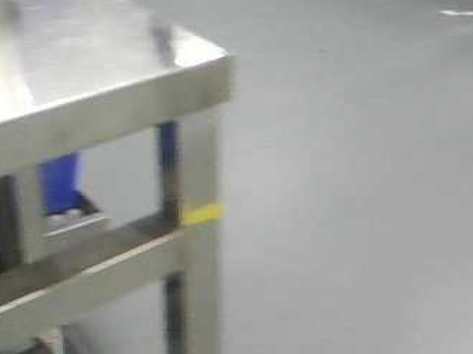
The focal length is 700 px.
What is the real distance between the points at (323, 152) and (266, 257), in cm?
48.5
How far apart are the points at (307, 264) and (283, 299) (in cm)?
11.5
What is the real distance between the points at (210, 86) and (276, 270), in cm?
104.0
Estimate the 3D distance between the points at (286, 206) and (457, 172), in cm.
46.3
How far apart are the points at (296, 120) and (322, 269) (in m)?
0.717
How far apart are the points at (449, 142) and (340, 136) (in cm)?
30.0
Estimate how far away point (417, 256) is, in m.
1.522
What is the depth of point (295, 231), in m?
1.593
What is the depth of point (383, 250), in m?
1.525
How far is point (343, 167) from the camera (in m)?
1.856
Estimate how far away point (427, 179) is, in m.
1.781
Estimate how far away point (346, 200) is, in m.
1.700
